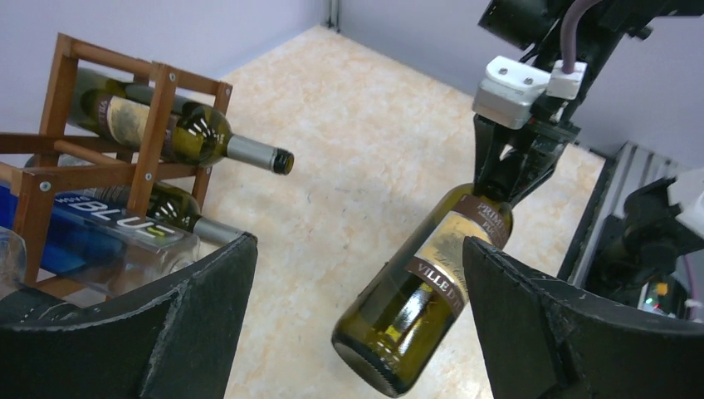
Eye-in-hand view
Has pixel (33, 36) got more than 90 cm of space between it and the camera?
no

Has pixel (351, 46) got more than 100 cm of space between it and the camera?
no

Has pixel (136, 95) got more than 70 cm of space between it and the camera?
no

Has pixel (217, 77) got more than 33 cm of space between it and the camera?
yes

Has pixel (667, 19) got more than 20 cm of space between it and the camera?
yes

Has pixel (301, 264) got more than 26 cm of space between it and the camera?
yes

